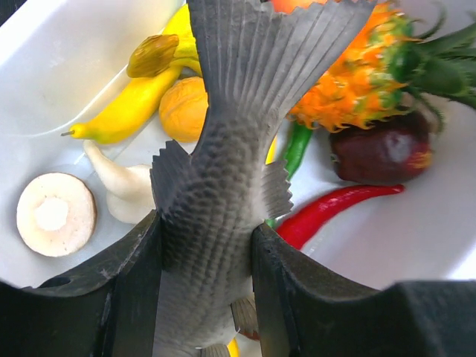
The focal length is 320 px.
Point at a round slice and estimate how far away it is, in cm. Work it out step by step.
Position in the image: (56, 210)
Endpoints: (56, 172), (56, 256)
Span in pixels = 256 - 172 = 84 px
Actual span ≈ 7.7 cm
Distance = focal length * actual span / span in pixels = 320 * 7.7 / 84 = 29.3 cm
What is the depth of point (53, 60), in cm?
22.6
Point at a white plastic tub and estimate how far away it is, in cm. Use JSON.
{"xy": [448, 230], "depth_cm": 21.6}
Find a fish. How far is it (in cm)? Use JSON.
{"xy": [268, 50], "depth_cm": 9.9}
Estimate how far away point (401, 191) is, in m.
0.29
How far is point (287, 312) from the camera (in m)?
0.07
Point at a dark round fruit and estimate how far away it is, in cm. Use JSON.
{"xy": [380, 154], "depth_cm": 26.8}
